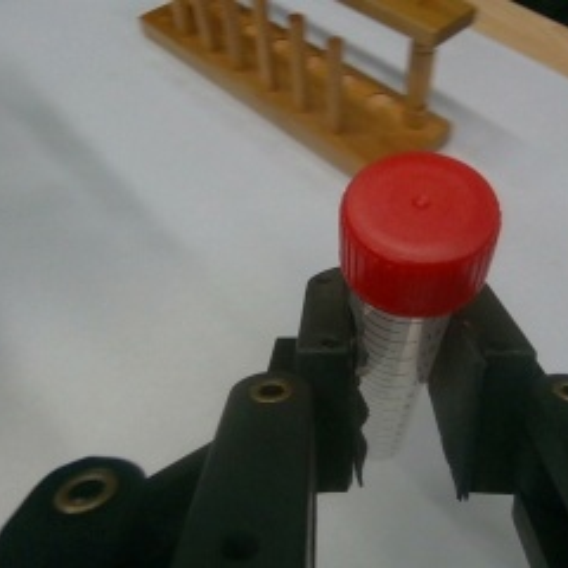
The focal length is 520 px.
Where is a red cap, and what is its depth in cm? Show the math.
Location: (417, 207)
Edge pixels: (420, 152), (420, 315)
Apparent size = 315 - 152 = 163 px
Actual size ~ 1.9 cm
Depth = focal length * actual size / apparent size = 520 * 1.9 / 163 = 6.1 cm
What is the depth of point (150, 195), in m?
0.29
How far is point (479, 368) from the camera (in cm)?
7.3
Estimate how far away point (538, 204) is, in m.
0.29
